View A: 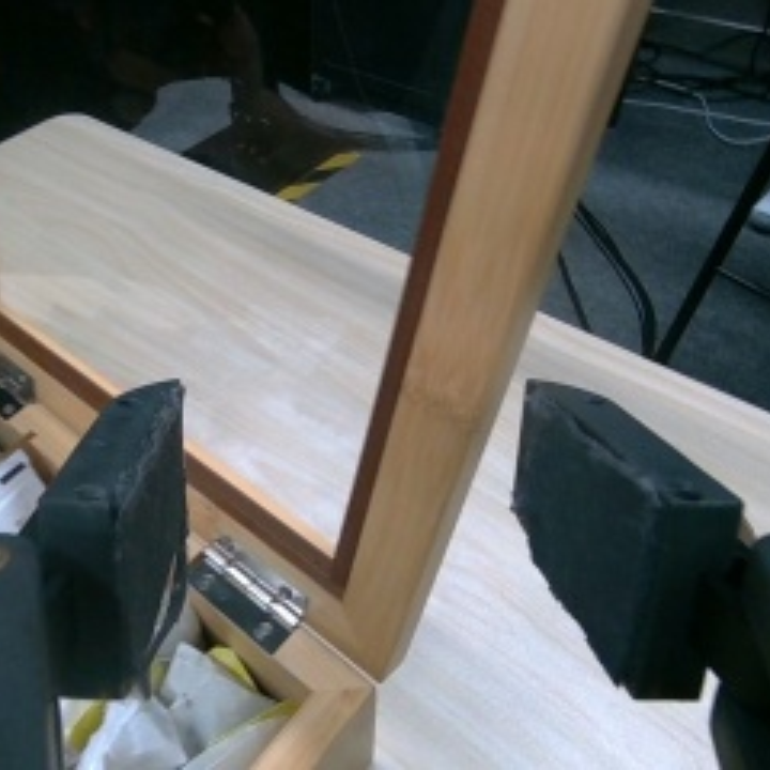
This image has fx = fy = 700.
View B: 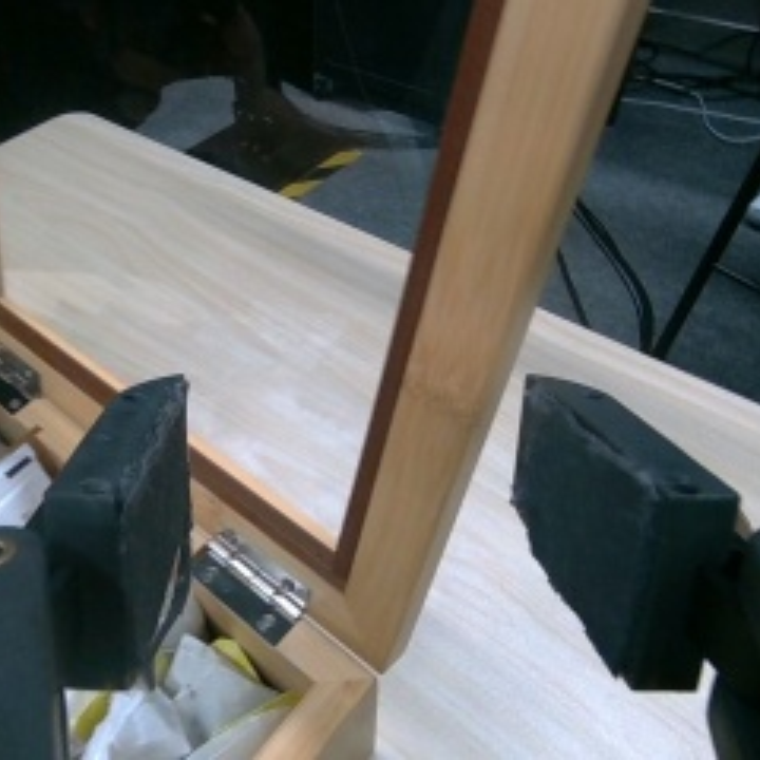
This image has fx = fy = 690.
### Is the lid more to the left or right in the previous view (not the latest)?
left

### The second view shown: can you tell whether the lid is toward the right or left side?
left

